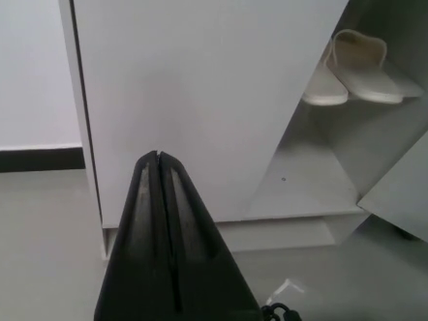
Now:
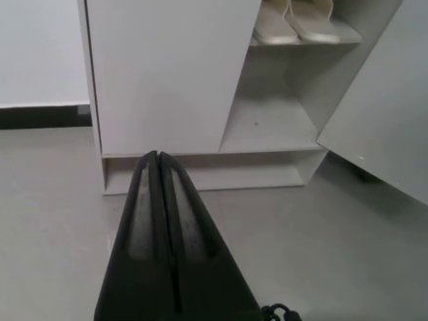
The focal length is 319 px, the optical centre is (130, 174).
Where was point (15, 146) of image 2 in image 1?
[1, 194]
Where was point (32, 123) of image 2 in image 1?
[21, 166]
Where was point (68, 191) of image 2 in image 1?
[61, 254]
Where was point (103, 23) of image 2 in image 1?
[99, 93]
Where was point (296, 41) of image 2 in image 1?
[346, 99]
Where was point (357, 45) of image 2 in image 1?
[416, 100]
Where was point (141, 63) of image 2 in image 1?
[150, 135]
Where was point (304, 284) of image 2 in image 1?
out of view
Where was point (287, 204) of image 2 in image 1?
[317, 269]
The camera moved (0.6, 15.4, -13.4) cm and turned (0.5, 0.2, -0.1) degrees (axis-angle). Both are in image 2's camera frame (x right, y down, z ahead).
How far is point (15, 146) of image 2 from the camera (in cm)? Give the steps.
In image 1: (1, 194)
Lens distortion: small
With the camera's turn undone = (1, 194) rotated by (-0.5, -0.2, 0.1) degrees = (0, 197)
Parallax in y = 197 − 146 = 51 px
Pixels from centre = 197 − 174 = 23 px
Depth = (focal length × move down − pixels from centre × move ahead) ÷ parallax = (319 × 15.4 − 23 × (-13.4)) ÷ 51 = (4912.6 − (-308.2)) ÷ 51 = 5220.8 ÷ 51 = 102.4 cm
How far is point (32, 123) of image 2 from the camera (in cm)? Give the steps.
In image 1: (21, 166)
Lens distortion: small
With the camera's turn undone = (21, 166) rotated by (-0.5, -0.2, 0.1) degrees = (20, 169)
Parallax in y = 169 − 123 = 46 px
Pixels from centre = 169 − 174 = -5 px
Depth = (focal length × move down − pixels from centre × move ahead) ÷ parallax = (319 × 15.4 − (-5) × (-13.4)) ÷ 46 = (4912.6 − 67) ÷ 46 = 4845.6 ÷ 46 = 105.3 cm
